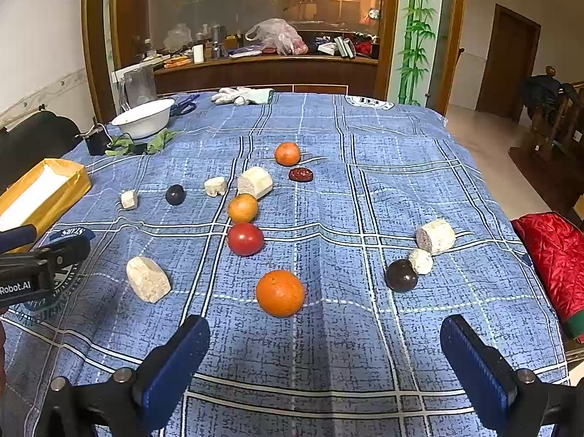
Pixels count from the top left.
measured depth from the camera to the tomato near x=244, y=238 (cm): 23
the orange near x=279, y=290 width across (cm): 4
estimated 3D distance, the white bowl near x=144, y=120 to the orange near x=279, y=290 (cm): 49
